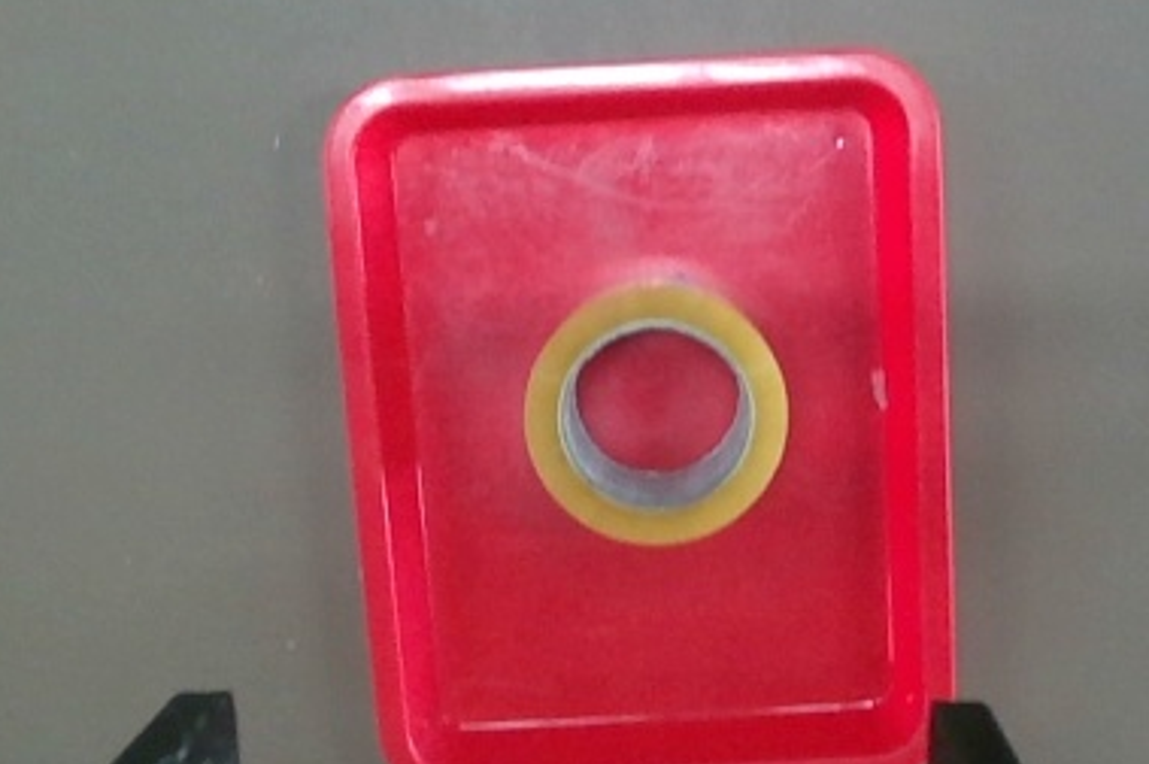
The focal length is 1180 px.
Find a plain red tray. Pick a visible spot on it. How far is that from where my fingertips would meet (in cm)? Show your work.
Where the fingertips would meet: at (594, 729), depth: about 16.4 cm
Plain red tray: at (559, 659), depth: about 56.1 cm
Forward = object depth - fingertip depth = 56.1 - 16.4 = 39.7 cm
Right of the fingertips: about -4.3 cm
Down from the fingertips: about 11.2 cm
Straight-line distance = sqrt(forward^2 + right^2 + down^2) = sqrt(39.7^2 + (-4.3)^2 + 11.2^2) = 41.5 cm
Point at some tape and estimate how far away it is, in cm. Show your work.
Pixel: (641, 507)
Edges: (525, 413), (786, 413)
Apparent size = 786 - 525 = 261 px
Real size: about 11.1 cm
Depth = focal length * real size / apparent size = 1180 * 11.1 / 261 = 50.2 cm
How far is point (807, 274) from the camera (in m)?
0.538
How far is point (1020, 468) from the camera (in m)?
0.551
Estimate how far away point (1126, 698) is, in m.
0.565
